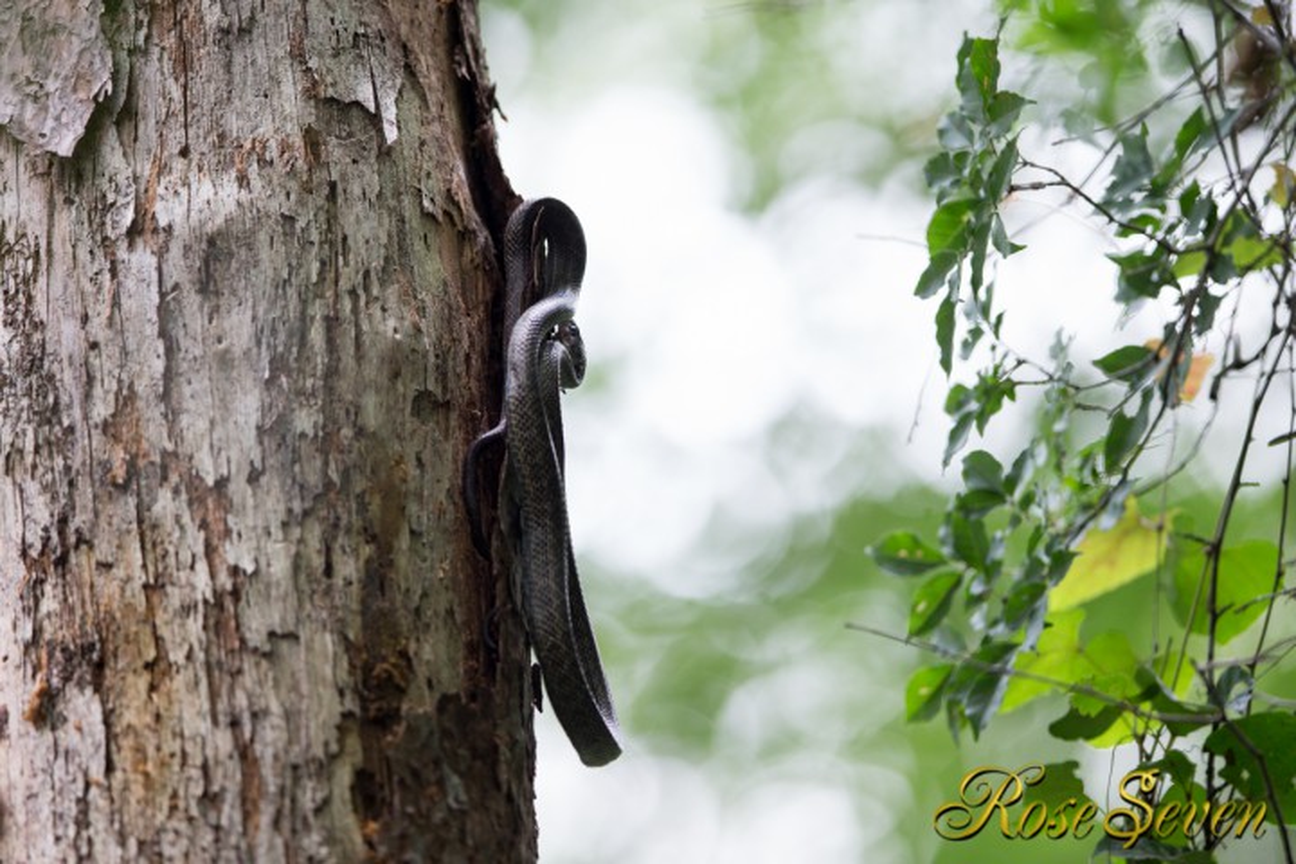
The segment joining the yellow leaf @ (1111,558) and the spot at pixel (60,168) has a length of 27.3 in.
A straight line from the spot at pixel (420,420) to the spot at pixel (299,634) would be 5.4 in long.
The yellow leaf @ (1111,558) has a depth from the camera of 46.2 in.
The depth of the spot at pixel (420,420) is 37.8 in.
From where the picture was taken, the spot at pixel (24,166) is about 38.6 in away.
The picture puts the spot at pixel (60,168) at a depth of 38.4 in.
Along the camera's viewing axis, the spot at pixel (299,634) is 35.2 in out.
